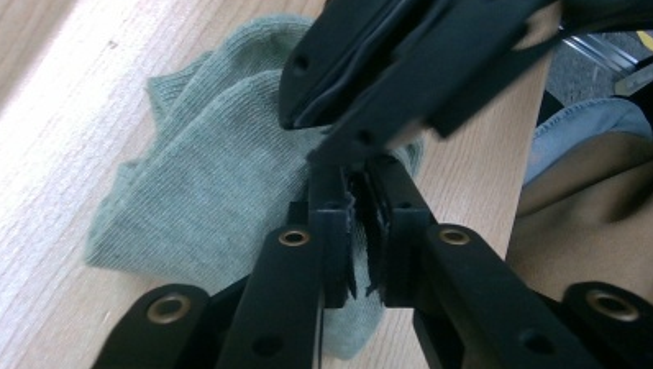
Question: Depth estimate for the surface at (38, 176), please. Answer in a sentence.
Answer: The distance between the lens and the surface at (38, 176) is 4.1 inches.

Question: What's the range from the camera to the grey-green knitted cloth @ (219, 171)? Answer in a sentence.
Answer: The estimated depth of the grey-green knitted cloth @ (219, 171) from the camera is 3.5 inches.

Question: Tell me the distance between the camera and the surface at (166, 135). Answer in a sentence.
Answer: The photo places the surface at (166, 135) at a depth of 3.6 inches.

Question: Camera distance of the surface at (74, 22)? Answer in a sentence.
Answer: The camera is separated from the surface at (74, 22) by 4.5 inches.

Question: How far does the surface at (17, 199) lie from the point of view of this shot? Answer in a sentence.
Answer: The camera is separated from the surface at (17, 199) by 4.0 inches.

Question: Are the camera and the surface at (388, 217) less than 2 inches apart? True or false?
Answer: False.

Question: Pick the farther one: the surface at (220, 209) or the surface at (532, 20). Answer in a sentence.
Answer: Comparing how far the surface at (220, 209) and the surface at (532, 20) are from the camera, the farther is the surface at (220, 209).

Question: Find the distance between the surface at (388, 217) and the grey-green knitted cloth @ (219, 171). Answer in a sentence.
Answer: Between the surface at (388, 217) and the grey-green knitted cloth @ (219, 171), the distance is 1.7 inches.

